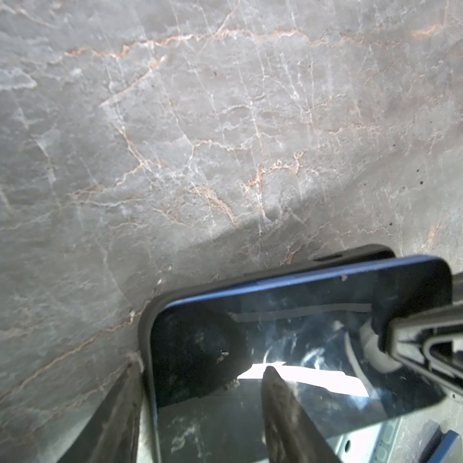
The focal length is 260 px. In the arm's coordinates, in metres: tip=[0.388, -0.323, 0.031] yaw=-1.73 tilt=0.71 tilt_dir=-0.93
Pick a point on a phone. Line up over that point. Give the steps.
Phone: at (285, 352)
Spot straight below the gripper: (190, 368)
Offset right in the picture ≈ 0.039 m
Offset up in the picture ≈ 0.001 m
Picture right, in the arm's axes = (cos(yaw), sin(yaw)) = (cos(-1.73), sin(-1.73)) = (-0.159, -0.987)
Picture up, in the arm's axes = (-sin(yaw), cos(yaw)) = (0.987, -0.159)
Move = offset right · picture right + offset up · picture up = 0.039 · (-0.159, -0.987) + 0.001 · (0.987, -0.159) = (-0.005, -0.039) m
Target = tip + move = (0.388, -0.323) + (-0.005, -0.039) = (0.383, -0.362) m
Length of the move = √((-0.005)² + (-0.039)²) = 0.039 m
Already lined up (within 0.02 m)? 0.039 ≥ 0.02, so no
